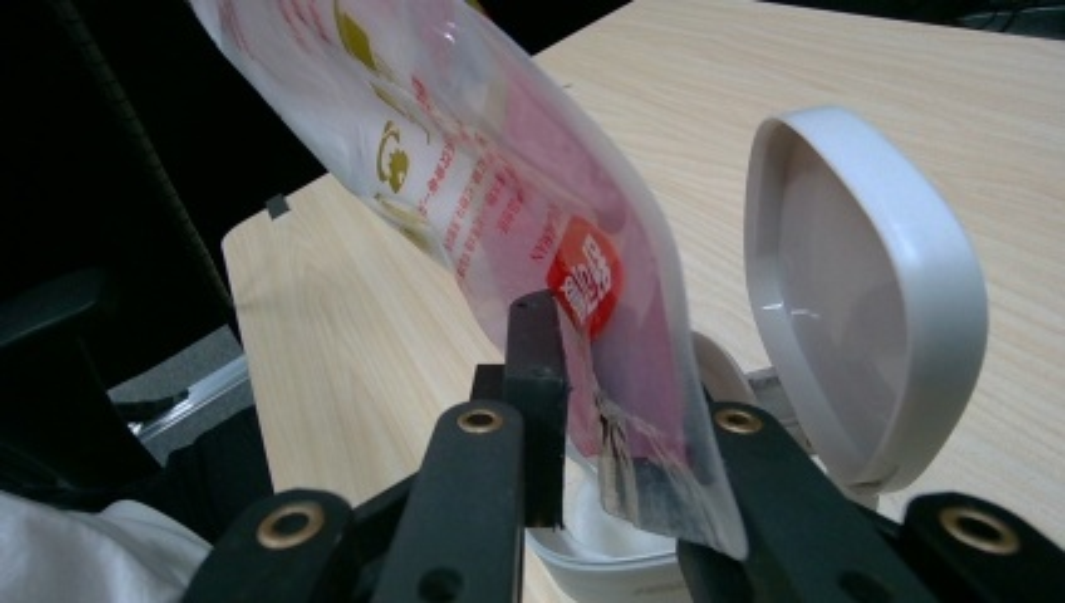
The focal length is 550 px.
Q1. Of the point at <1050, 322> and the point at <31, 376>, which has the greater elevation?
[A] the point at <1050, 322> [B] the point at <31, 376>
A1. [B]

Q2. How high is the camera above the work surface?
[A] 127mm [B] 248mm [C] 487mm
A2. [B]

